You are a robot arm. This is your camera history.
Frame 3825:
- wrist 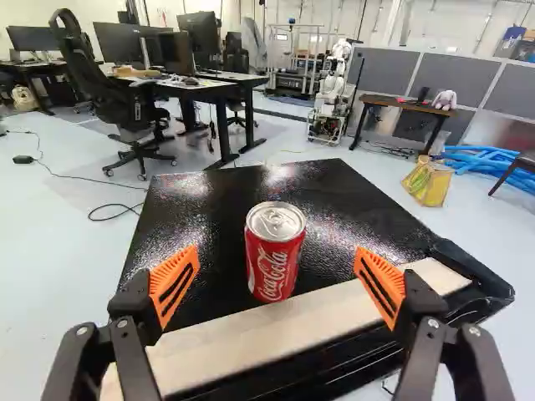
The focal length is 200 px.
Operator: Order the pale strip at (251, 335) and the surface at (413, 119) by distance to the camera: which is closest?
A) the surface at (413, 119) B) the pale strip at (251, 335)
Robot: B
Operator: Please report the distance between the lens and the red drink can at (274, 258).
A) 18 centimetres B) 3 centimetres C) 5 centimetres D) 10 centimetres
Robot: A
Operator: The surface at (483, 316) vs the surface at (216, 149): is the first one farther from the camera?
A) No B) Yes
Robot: A
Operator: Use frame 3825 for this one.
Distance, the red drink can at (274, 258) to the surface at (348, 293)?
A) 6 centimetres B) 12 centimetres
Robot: B
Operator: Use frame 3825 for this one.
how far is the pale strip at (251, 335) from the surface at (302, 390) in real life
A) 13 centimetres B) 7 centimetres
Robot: B
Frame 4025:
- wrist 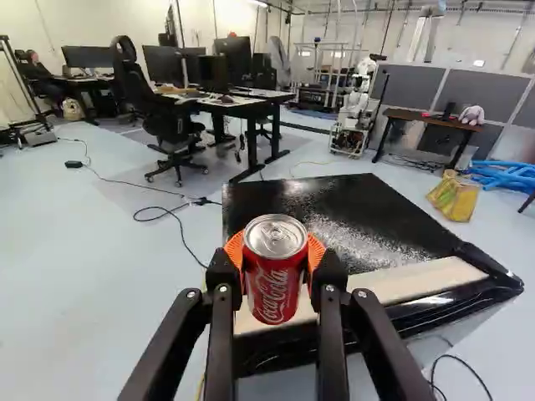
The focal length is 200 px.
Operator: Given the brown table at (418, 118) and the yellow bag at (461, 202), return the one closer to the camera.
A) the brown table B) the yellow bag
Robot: B
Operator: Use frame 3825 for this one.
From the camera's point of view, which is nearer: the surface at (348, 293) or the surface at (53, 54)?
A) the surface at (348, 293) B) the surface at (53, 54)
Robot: A
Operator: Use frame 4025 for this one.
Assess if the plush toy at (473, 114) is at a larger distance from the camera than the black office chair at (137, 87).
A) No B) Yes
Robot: B
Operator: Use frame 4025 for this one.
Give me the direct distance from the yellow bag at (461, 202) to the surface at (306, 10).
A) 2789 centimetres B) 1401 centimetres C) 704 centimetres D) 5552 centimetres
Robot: C
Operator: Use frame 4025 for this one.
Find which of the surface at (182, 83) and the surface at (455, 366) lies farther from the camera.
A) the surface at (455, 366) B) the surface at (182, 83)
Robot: B
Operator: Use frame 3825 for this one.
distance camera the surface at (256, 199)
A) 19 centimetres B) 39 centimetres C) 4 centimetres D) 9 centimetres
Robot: B
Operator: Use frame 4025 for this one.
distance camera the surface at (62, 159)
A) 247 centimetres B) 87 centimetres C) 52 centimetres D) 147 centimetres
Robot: A
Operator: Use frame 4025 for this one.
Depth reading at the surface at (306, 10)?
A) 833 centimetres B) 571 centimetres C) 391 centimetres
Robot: B
